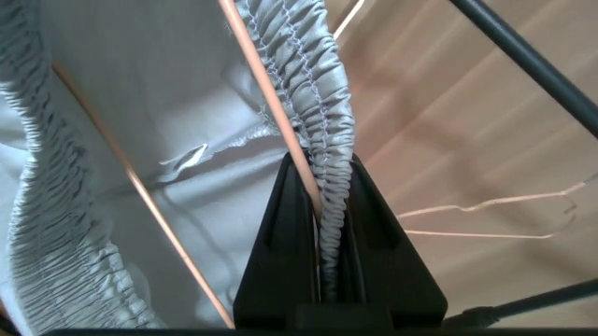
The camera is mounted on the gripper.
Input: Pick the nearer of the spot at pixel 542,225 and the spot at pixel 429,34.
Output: The spot at pixel 429,34
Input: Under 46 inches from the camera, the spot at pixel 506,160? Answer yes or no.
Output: Yes
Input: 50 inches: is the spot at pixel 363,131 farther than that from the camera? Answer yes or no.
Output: No
